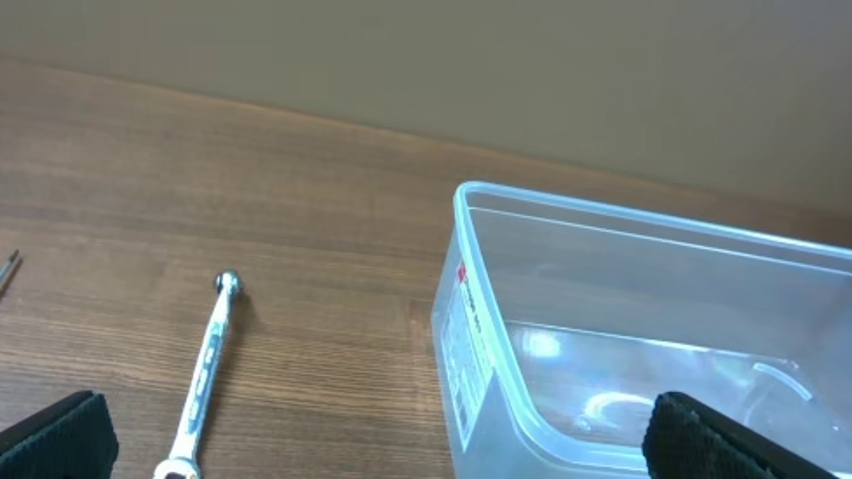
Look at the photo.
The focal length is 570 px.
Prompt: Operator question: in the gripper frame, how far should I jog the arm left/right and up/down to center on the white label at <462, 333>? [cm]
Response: 3.8 cm right and 9.9 cm down

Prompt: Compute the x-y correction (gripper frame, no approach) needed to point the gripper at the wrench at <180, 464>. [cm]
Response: 8.9 cm left and 13.3 cm down

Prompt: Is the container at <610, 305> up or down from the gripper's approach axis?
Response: down

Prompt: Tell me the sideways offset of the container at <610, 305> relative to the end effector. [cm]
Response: 15.2 cm right

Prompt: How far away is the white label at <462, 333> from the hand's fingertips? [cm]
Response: 18.6 cm

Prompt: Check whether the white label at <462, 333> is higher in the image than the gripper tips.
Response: yes

